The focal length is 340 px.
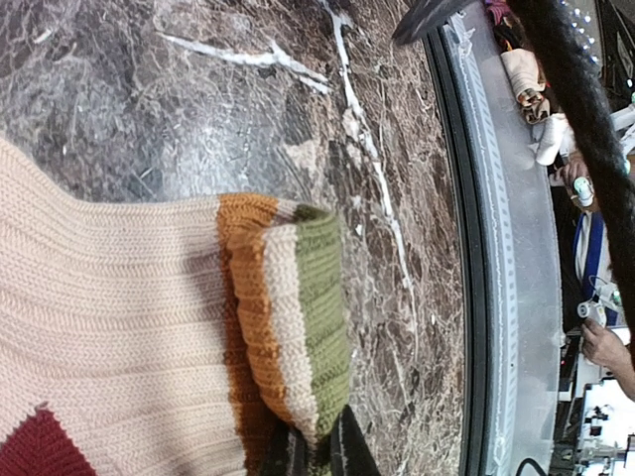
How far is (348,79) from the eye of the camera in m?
0.14

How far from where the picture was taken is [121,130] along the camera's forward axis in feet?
0.25

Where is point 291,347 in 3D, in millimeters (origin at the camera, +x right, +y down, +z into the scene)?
(-4, 24, 72)

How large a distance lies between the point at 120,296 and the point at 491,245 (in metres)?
0.25

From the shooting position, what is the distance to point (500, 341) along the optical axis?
0.745ft

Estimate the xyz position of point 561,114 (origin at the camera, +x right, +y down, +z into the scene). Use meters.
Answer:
(0.426, -0.212, 0.440)

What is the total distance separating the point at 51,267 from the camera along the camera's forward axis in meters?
0.05

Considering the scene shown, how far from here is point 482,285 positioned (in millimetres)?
218

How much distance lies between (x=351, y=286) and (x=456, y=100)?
0.20 metres

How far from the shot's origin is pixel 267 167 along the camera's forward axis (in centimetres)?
10.6

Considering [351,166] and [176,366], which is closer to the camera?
[176,366]

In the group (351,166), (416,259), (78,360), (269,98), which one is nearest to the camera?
(78,360)

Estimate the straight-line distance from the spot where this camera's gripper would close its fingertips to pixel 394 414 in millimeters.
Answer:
60

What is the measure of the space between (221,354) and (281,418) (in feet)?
0.07

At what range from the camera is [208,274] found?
0.08 meters

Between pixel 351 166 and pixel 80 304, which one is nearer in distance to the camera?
pixel 80 304

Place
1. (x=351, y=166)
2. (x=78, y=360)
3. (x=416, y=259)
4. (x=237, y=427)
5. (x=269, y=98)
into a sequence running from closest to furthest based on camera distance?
(x=78, y=360), (x=237, y=427), (x=269, y=98), (x=351, y=166), (x=416, y=259)

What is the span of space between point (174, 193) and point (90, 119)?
0.099ft

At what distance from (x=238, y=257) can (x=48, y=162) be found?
5.2 centimetres

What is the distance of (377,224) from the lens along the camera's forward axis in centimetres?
14.1

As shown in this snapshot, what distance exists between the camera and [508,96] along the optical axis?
405mm

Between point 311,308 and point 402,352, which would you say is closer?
point 311,308

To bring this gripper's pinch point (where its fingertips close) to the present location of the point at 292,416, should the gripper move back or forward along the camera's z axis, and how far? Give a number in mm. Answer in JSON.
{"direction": "back", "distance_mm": 19}

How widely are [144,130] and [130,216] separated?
26 mm

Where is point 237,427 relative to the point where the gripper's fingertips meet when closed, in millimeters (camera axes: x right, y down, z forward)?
(-21, -6, -15)

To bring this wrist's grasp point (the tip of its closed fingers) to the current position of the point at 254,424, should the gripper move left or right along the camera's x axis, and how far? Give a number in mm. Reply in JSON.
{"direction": "left", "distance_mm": 17}

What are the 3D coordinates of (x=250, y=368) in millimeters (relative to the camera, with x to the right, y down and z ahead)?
(-15, 33, 82)
